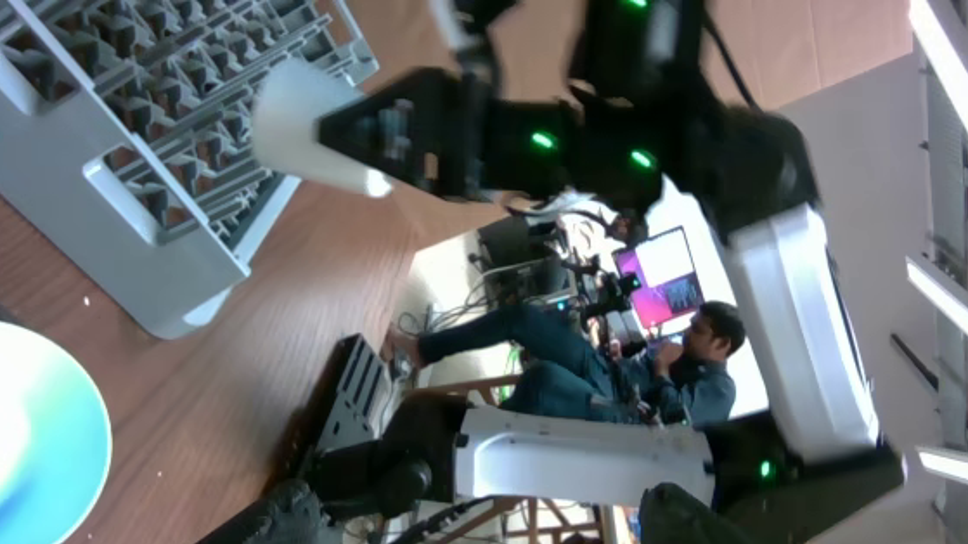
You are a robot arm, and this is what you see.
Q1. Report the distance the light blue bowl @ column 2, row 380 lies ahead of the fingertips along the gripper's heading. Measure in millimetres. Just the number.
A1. 176

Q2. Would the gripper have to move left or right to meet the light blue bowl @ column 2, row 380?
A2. left

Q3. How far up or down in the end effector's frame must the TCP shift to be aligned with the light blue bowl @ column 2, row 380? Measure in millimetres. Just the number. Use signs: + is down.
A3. 89

